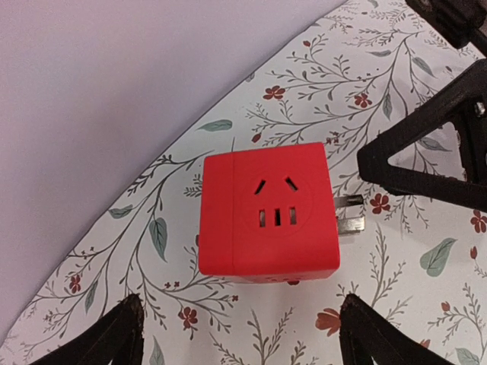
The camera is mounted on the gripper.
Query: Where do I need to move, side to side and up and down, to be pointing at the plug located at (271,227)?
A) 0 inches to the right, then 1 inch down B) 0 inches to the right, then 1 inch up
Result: B)
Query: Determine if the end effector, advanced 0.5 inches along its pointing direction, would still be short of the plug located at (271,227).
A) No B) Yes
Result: B)
